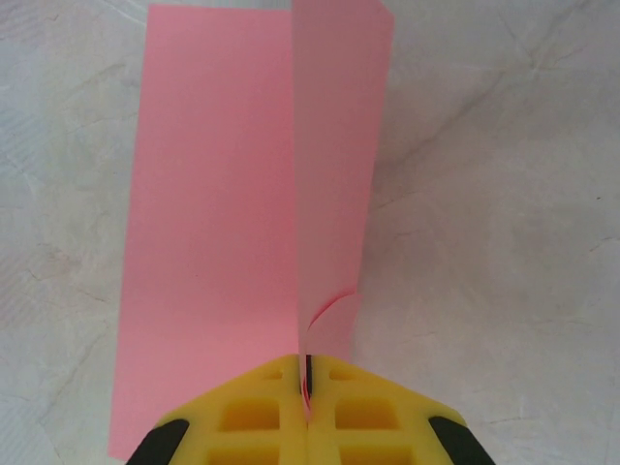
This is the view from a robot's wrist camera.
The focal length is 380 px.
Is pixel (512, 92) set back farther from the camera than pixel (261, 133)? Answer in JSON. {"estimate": false}
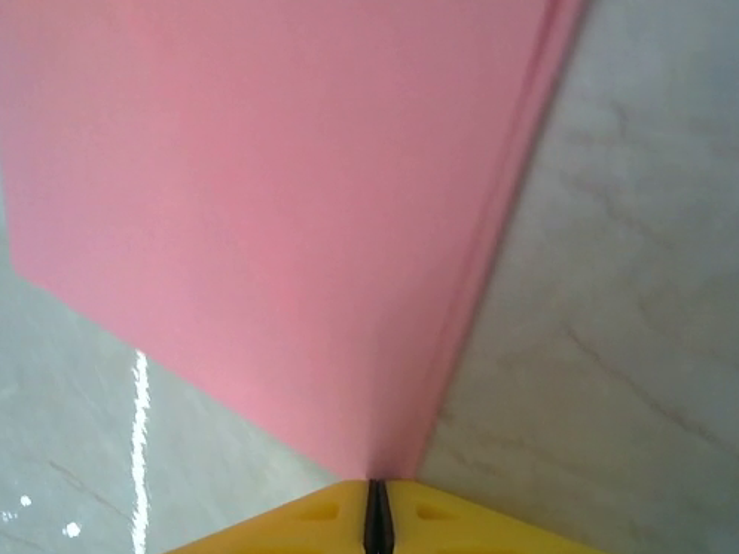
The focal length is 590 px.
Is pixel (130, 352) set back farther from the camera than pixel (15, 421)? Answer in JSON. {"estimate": false}
